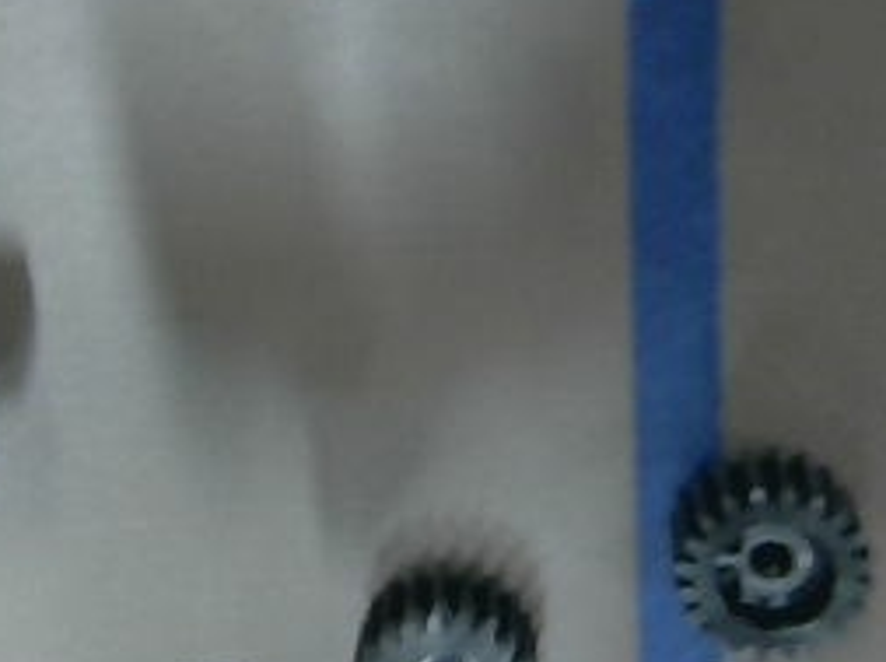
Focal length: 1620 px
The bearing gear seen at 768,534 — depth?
18.1 centimeters from the camera.
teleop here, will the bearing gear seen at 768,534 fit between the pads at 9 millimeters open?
Nope
